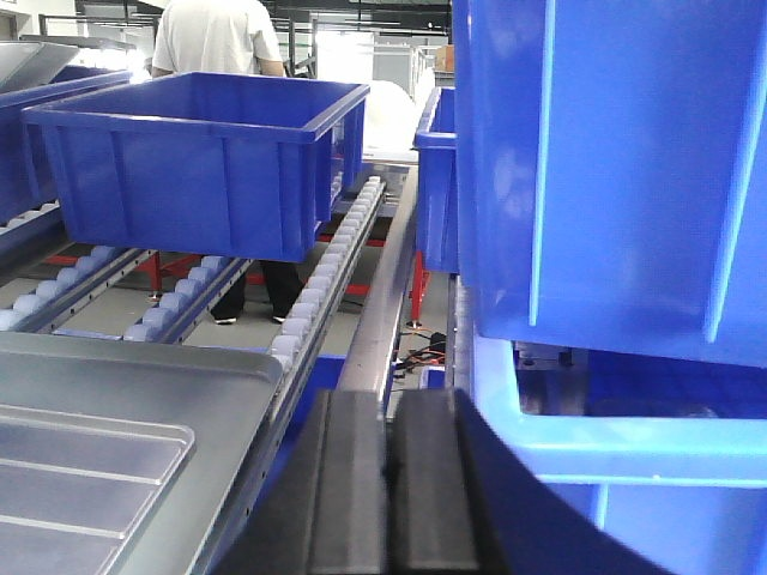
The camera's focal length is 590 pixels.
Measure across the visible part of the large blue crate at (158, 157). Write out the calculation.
Physical size ≈ 45.9 cm
Edges: (47, 147), (354, 175)
Size in pixels = √((354 − 47)² + (175 − 147)²) = 308 px
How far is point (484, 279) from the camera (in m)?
0.259
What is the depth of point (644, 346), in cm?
26.5
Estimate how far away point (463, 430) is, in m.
0.096
